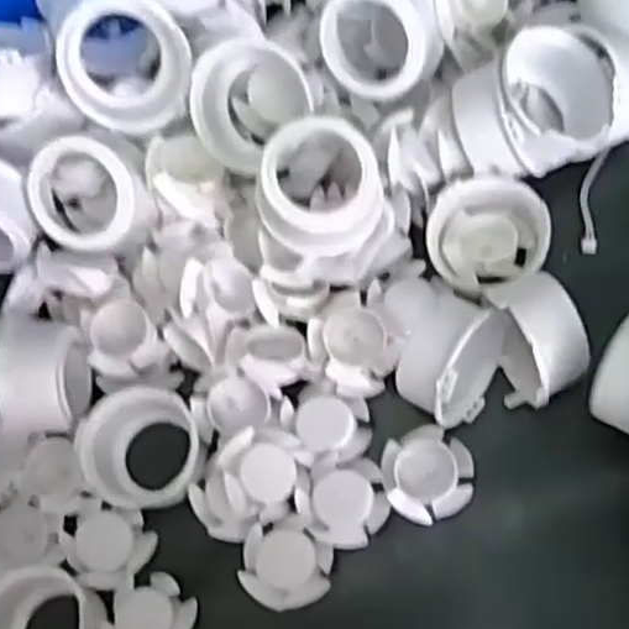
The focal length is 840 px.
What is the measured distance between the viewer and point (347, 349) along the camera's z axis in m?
0.387

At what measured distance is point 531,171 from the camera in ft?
1.269

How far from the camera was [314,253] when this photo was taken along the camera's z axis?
38.4cm

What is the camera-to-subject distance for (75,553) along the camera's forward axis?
1.281ft

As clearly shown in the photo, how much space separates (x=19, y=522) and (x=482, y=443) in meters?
0.222

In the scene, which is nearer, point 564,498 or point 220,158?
point 564,498

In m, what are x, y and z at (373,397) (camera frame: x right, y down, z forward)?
(0.028, 0.039, 0.388)

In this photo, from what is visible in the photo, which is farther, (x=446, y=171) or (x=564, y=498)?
(x=446, y=171)

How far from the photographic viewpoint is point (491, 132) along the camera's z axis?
38.6 cm

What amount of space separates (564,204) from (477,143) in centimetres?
5.5

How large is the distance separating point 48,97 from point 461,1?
192 millimetres

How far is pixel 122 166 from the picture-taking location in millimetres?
406

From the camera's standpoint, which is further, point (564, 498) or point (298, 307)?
point (298, 307)

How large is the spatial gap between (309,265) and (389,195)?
0.163 feet

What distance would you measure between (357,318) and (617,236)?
130 millimetres

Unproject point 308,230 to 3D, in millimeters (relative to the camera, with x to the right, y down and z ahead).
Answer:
(-1, -33, 367)

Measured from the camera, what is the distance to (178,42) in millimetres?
414

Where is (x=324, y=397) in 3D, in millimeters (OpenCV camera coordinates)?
(5, 39, 388)

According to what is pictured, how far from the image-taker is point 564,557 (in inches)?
13.66

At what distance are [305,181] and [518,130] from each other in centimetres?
9.8

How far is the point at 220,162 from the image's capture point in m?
0.411
